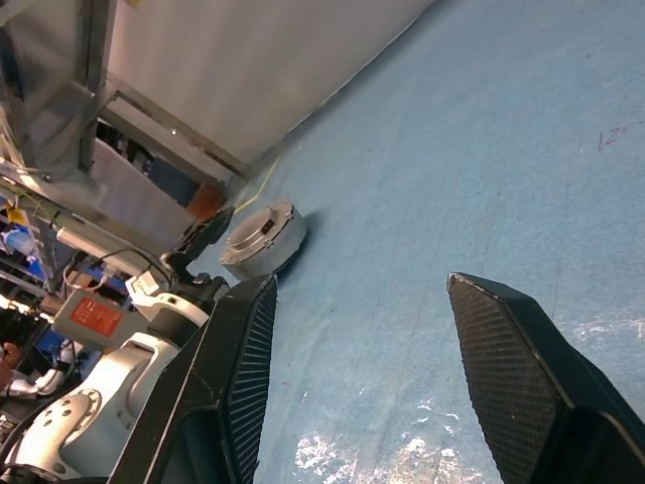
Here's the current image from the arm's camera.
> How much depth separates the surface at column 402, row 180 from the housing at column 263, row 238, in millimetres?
70
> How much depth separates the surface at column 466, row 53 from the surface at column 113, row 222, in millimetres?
641
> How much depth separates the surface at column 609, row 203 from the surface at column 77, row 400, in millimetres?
61
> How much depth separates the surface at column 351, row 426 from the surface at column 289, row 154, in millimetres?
540
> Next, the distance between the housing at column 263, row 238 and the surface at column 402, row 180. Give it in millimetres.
158
